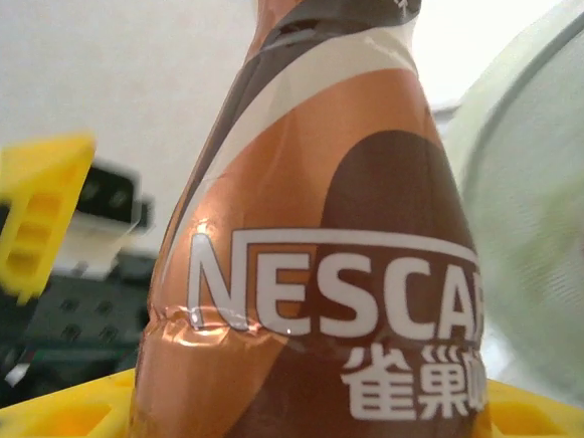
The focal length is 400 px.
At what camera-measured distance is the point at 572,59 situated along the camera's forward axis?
236mm

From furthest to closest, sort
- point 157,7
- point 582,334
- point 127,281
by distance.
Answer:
point 157,7
point 582,334
point 127,281

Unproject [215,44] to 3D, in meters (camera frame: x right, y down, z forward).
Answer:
(-0.126, -0.288, 0.659)

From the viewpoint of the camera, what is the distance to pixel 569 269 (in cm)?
27.0

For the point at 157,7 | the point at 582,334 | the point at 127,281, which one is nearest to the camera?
the point at 127,281

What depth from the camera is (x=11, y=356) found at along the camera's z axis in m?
0.16

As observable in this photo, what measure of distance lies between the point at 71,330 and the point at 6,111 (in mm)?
475

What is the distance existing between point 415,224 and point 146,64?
0.64 meters

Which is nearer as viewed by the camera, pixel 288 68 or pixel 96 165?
pixel 288 68

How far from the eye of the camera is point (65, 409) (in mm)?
70

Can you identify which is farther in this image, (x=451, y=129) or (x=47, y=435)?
(x=451, y=129)

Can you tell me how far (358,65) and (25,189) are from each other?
0.416 feet

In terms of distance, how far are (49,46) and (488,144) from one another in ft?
1.85

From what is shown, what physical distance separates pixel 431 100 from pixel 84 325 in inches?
29.72

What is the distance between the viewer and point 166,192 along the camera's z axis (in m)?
0.63

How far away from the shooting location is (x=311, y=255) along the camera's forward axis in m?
0.06

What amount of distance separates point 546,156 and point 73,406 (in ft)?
0.92

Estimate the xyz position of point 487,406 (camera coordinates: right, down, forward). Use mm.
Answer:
(33, 32, 65)

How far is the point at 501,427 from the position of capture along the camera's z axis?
7.0cm

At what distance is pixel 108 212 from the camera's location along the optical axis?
241 millimetres

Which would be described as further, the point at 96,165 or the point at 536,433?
the point at 96,165

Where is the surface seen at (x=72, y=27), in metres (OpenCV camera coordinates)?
(-0.303, -0.265, 0.550)

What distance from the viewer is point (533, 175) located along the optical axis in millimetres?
248
